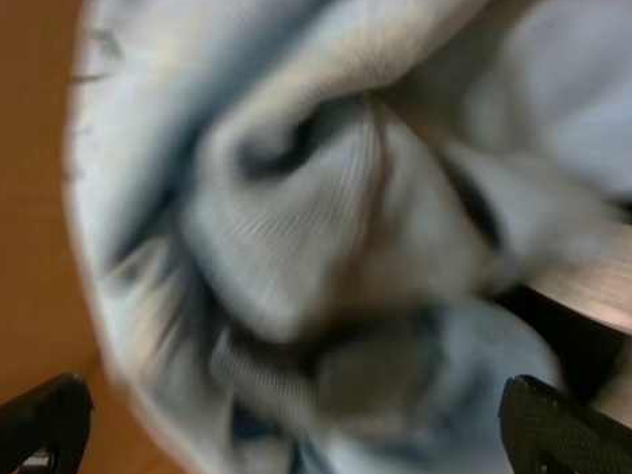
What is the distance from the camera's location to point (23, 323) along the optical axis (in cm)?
42.5

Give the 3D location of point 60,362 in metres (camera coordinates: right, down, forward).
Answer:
(-0.318, 0.156, 0.526)

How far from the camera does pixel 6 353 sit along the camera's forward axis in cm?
45.1

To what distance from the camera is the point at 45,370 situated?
526mm

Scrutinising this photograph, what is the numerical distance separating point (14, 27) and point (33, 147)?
84mm

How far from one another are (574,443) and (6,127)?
1.051ft

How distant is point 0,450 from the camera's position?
0.065 m

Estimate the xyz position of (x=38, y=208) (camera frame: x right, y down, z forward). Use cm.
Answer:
(-21.3, -2.2, 32.4)

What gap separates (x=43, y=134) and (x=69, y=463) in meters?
0.262

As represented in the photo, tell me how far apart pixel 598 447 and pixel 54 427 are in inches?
3.65

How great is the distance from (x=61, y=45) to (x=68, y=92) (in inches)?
1.26

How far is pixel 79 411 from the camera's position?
0.089m

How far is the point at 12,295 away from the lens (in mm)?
384

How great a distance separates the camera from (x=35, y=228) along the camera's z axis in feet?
1.108

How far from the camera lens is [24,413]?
0.071m

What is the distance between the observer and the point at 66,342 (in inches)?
19.49

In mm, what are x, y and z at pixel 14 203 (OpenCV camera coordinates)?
(-222, -25, 309)
